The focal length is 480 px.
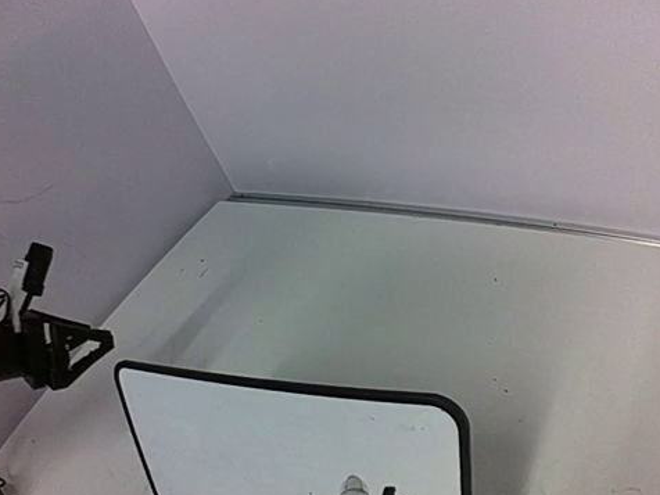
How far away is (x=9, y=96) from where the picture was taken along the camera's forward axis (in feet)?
2.155

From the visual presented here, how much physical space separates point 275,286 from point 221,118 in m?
0.383

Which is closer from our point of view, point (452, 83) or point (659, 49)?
point (659, 49)

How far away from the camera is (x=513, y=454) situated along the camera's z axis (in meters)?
0.381

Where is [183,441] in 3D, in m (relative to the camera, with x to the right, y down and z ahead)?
(-0.117, 0.151, 0.343)

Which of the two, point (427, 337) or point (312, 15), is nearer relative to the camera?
point (427, 337)

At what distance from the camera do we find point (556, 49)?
0.452m

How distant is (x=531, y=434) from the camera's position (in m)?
0.388

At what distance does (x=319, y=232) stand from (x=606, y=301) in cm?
45.2

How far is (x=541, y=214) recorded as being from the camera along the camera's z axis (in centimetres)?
61.6

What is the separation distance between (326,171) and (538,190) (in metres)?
0.371

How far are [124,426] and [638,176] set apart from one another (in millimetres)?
746

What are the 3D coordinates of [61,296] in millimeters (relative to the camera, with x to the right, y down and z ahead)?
(-487, 80, 772)

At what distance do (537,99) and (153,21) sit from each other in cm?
69.6

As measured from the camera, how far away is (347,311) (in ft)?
1.991

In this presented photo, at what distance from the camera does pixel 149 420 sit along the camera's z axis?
36.0 centimetres

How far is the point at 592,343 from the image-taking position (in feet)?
1.419

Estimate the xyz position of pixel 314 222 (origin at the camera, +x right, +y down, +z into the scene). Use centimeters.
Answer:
(-2.7, -4.2, 80.1)

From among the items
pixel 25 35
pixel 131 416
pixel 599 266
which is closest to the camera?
pixel 131 416

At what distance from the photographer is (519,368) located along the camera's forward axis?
0.448 metres

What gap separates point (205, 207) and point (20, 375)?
62.2 cm

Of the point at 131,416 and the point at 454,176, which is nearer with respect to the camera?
the point at 131,416

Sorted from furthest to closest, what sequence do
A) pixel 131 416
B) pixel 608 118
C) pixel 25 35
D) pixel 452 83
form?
pixel 25 35 → pixel 452 83 → pixel 608 118 → pixel 131 416
